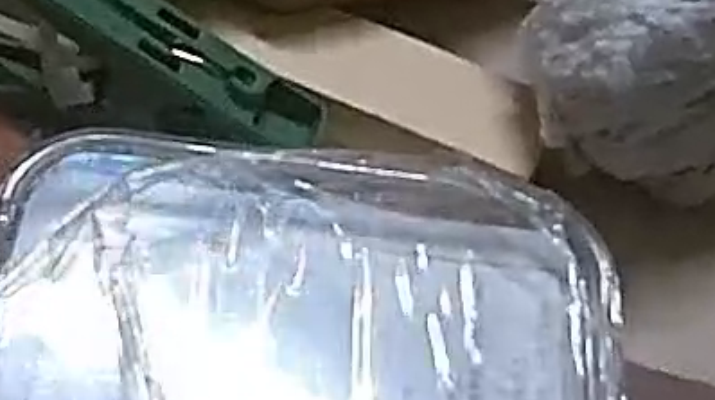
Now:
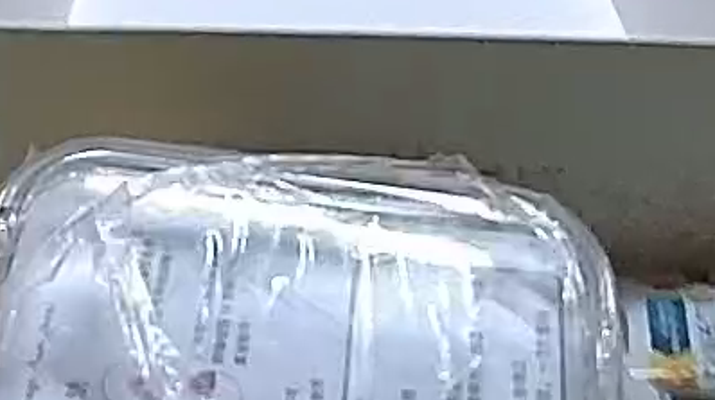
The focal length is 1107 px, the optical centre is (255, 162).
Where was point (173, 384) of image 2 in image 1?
moved
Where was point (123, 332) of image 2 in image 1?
moved
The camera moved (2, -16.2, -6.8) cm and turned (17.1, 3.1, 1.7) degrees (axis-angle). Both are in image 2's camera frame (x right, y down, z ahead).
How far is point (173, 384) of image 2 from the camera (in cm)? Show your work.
In image 1: it moved, so can't triangulate
Depth by eye ~ 11.1 cm
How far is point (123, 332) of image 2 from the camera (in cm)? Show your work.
In image 1: it moved, so can't triangulate
Depth by eye ~ 11.4 cm
